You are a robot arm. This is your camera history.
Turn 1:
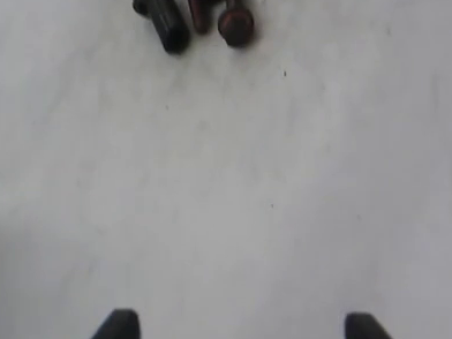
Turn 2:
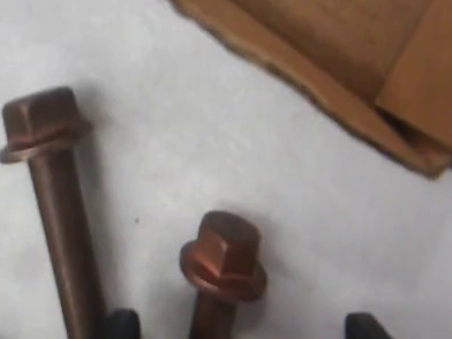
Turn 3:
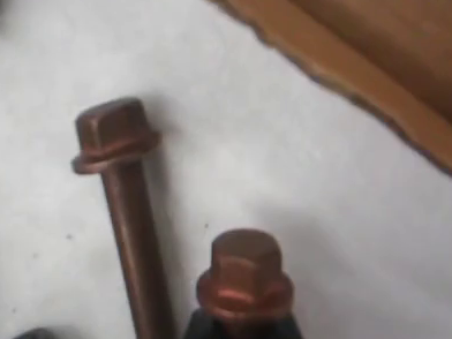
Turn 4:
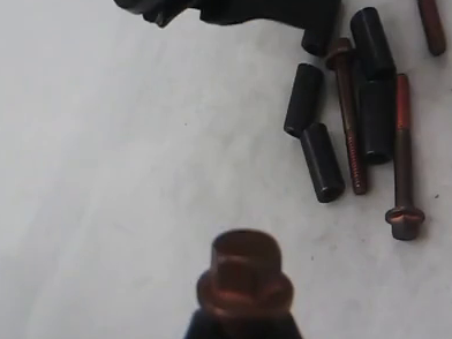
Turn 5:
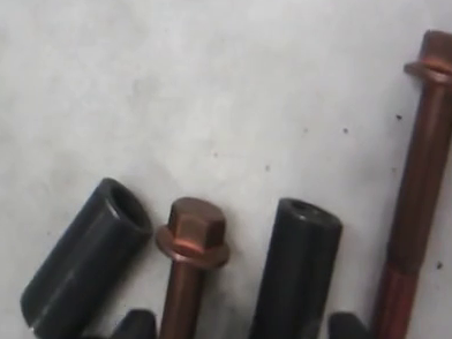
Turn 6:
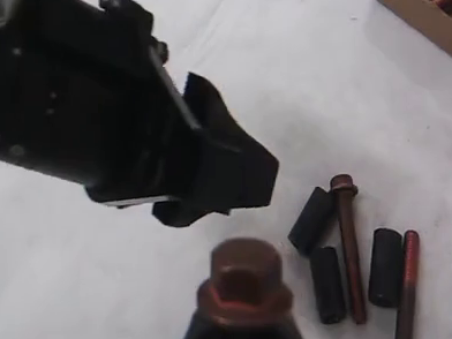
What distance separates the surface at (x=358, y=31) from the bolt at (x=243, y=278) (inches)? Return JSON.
{"answer_in": 13.0}
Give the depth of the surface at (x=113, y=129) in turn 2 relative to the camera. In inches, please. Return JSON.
{"answer_in": 5.1}
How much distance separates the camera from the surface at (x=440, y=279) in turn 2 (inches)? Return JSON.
{"answer_in": 4.9}
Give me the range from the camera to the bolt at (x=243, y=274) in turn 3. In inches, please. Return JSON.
{"answer_in": 4.5}
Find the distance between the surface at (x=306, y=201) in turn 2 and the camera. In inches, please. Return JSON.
{"answer_in": 4.9}
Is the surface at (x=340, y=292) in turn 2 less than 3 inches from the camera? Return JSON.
{"answer": false}
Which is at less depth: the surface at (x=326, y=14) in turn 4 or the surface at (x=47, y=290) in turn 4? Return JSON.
{"answer": "surface at (x=326, y=14) in turn 4"}
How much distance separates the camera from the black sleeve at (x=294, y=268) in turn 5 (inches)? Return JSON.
{"answer_in": 5.1}
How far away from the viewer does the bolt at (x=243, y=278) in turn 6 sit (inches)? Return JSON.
{"answer_in": 4.1}
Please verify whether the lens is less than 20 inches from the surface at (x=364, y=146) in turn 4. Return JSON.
{"answer": true}
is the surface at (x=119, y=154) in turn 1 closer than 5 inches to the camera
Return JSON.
{"answer": false}
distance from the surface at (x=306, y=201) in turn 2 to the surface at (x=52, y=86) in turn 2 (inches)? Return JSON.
{"answer_in": 2.4}
